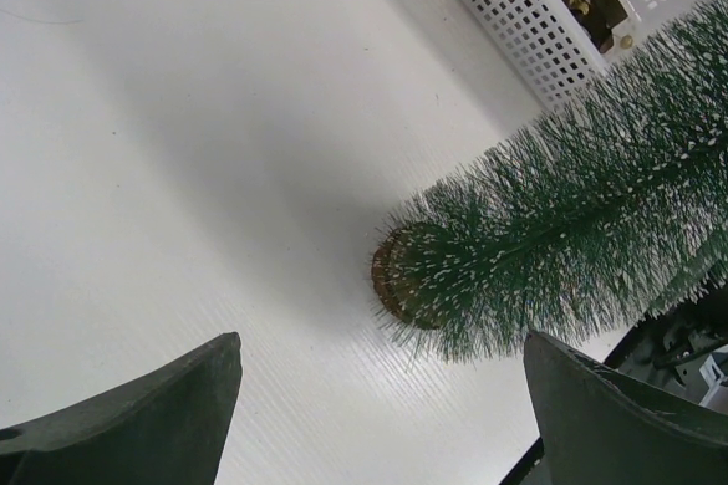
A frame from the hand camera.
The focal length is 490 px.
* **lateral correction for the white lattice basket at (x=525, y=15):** right
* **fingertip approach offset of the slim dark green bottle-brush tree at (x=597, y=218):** 0.083 metres
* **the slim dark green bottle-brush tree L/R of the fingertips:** right
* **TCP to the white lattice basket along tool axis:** 0.339 metres
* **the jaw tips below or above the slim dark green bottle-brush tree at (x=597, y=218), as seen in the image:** below
